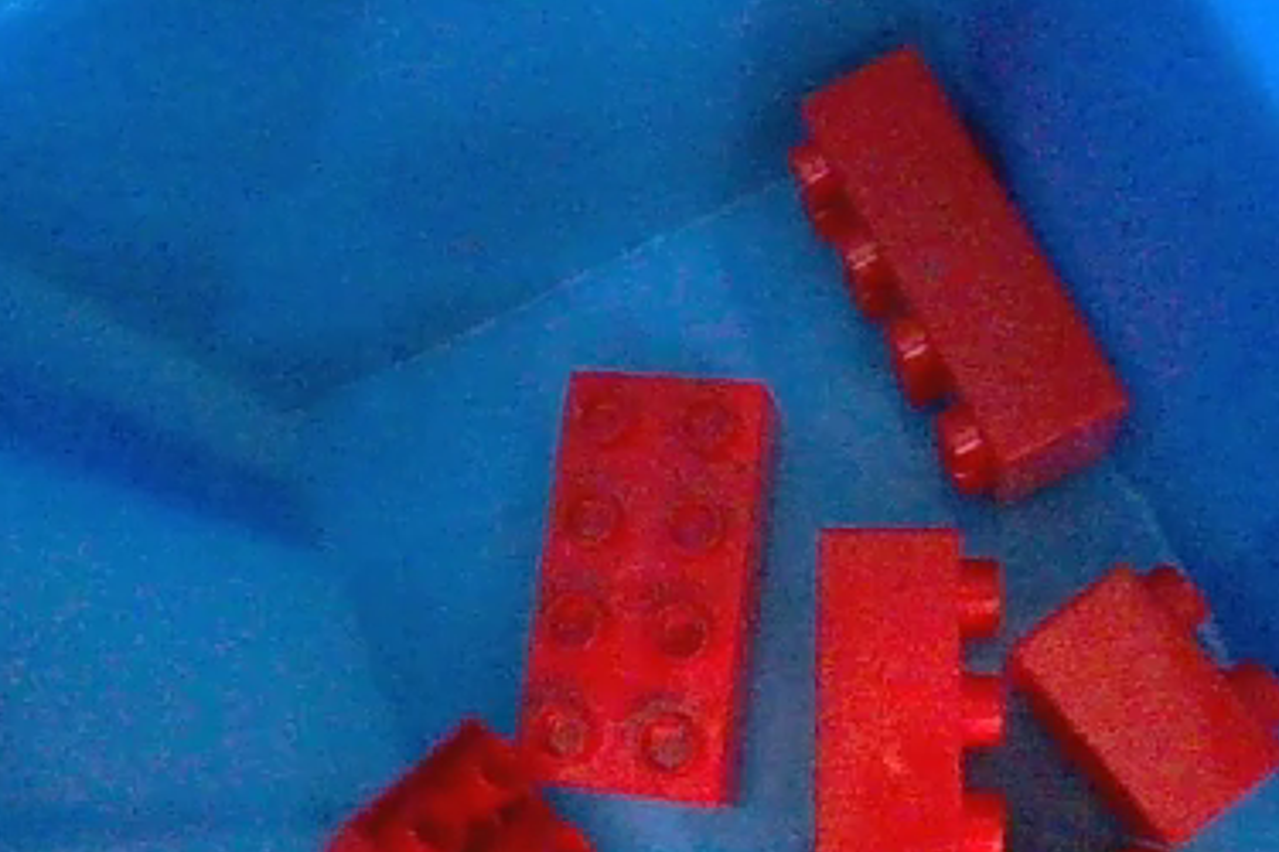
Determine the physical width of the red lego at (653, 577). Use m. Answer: 0.033 meters.
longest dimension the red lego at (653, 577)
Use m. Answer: 0.063 meters.
